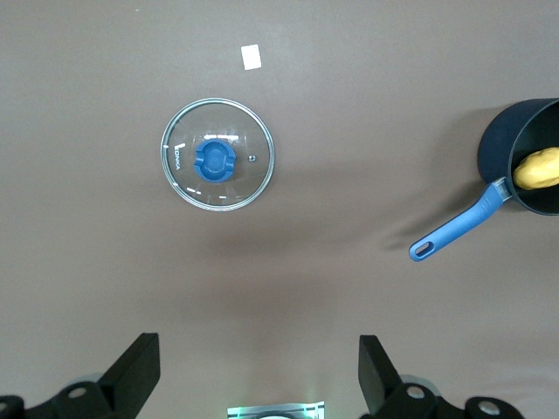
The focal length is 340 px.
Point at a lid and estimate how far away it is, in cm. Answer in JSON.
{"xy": [217, 153], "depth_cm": 47.4}
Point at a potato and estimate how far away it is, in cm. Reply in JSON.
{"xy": [537, 168], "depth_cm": 47.9}
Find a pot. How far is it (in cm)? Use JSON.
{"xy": [502, 147], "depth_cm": 48.1}
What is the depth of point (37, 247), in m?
0.544
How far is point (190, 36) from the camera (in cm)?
46.6
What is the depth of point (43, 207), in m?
0.525
